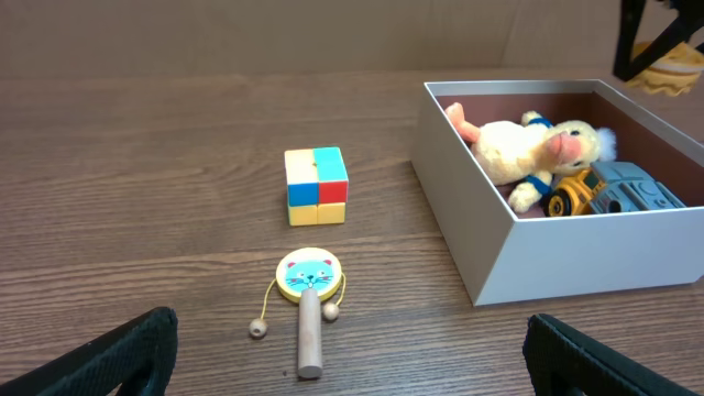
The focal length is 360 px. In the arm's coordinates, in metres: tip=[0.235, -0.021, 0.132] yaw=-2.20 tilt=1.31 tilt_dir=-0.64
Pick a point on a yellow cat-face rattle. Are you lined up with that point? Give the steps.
Yellow cat-face rattle: at (309, 279)
Where the gripper would land if lowered straight down: below the picture
Error right in the picture: about -0.025 m
Error up in the picture: about 0.111 m
Picture right, in the arm's axes = (cos(yaw), sin(yaw)) = (cos(-2.20), sin(-2.20)) = (-0.589, -0.808)
Picture up, in the arm's axes = (-sin(yaw), cos(yaw)) = (0.808, -0.589)
Move = error right * picture right + error up * picture up = -0.025 * (-0.589, -0.808) + 0.111 * (0.808, -0.589) = (0.104, -0.045) m
Goal = tip + move = (0.235, -0.021) + (0.104, -0.045) = (0.339, -0.066) m
Length of the move = sqrt(0.104^2 + (-0.045)^2) = 0.113 m
Lined up (within 0.02 m)? 0.113 >= 0.02, so no
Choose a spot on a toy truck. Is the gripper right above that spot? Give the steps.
Toy truck: at (609, 188)
Where the gripper would land if lowered straight down: below the picture
Error right in the picture: about 0.205 m
Error up in the picture: about 0.165 m
Picture right, in the arm's axes = (cos(yaw), sin(yaw)) = (cos(-2.20), sin(-2.20)) = (-0.589, -0.808)
Picture up, in the arm's axes = (-sin(yaw), cos(yaw)) = (0.808, -0.589)
Move = error right * picture right + error up * picture up = 0.205 * (-0.589, -0.808) + 0.165 * (0.808, -0.589) = (0.013, -0.263) m
Goal = tip + move = (0.235, -0.021) + (0.013, -0.263) = (0.248, -0.284) m
Length of the move = sqrt(0.013^2 + (-0.263)^2) = 0.263 m
Lined up (within 0.02 m)? 0.263 >= 0.02, so no
